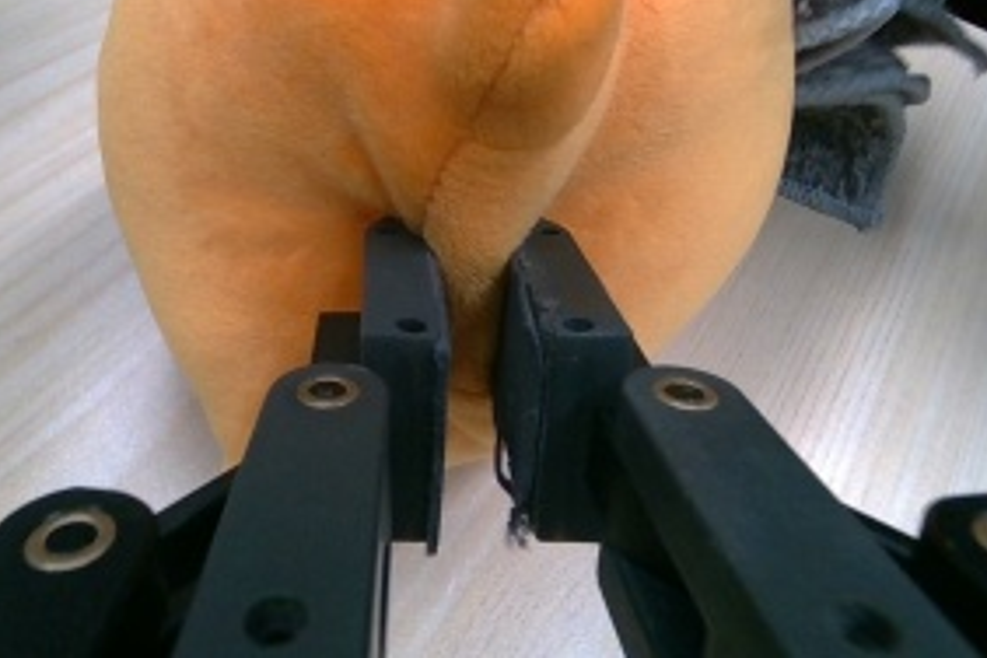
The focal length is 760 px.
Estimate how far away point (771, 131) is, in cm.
11.1
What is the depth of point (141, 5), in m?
0.098
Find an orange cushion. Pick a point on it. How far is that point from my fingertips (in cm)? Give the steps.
Where the fingertips would meet: pixel (460, 288), depth ≈ 11.4 cm
Orange cushion: pixel (442, 82), depth ≈ 8.7 cm
Ahead = object depth − fingertip depth = 8.7 − 11.4 = -2.7 cm
Right of the fingertips ≈ -0.4 cm
Down from the fingertips ≈ -2.5 cm
Distance = √(ahead² + right² + down²) = √((-2.7)² + (-0.4)² + (-2.5)²) = 3.7 cm
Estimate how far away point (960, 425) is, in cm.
18.5
